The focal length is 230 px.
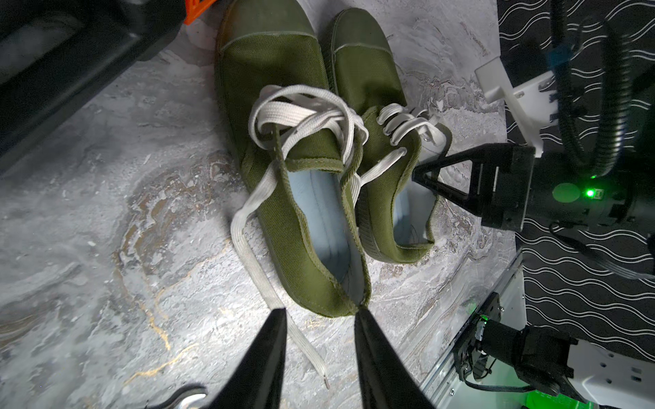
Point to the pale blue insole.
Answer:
(403, 219)

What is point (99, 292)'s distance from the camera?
15.3cm

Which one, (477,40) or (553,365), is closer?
(553,365)

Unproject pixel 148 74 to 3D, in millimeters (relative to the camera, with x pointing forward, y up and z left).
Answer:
(163, 80, 124)

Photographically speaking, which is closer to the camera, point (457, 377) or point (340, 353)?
point (340, 353)

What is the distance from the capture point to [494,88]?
23.7 cm

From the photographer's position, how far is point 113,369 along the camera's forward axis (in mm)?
158

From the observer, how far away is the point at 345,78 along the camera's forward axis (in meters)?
0.217

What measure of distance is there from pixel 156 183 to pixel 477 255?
1.810 ft

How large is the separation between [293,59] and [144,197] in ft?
0.473

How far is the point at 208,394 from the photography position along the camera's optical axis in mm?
193

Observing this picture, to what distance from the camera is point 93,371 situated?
15.3 centimetres

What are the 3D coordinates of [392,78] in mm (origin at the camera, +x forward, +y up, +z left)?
(245, 115, -75)

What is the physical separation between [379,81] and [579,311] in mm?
788

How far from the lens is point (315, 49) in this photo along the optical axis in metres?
0.184

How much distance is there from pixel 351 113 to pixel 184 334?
20.4 cm

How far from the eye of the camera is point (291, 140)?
13.4 centimetres

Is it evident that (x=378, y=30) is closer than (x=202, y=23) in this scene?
No
